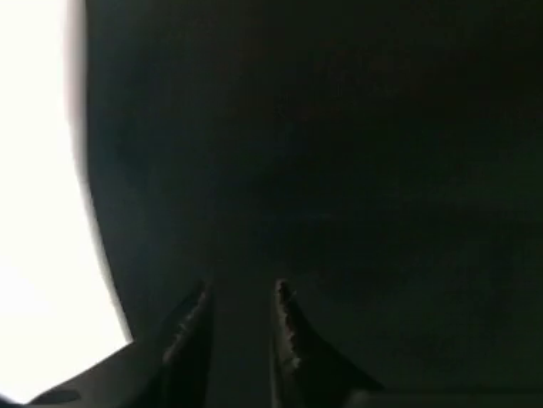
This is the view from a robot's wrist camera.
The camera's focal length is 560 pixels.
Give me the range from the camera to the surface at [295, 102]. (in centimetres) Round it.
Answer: 19
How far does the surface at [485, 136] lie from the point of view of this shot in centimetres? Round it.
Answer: 20
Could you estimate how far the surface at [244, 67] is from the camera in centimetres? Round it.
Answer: 18
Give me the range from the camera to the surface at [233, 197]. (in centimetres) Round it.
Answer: 20
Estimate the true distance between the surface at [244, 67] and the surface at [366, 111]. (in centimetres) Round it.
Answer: 4
